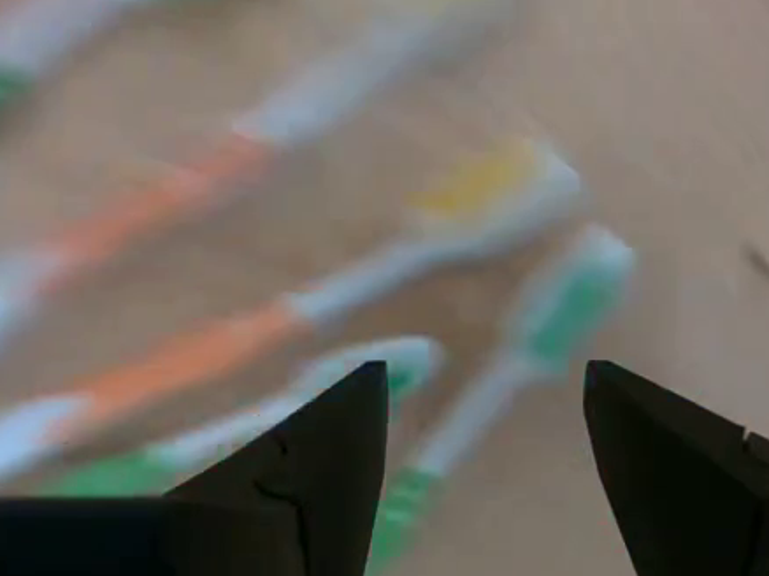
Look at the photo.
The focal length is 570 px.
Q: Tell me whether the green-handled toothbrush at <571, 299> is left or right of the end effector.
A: Right.
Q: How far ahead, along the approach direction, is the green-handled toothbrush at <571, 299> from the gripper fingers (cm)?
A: 2.6 cm.
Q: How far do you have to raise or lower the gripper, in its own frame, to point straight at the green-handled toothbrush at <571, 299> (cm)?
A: Up by 0.7 cm.
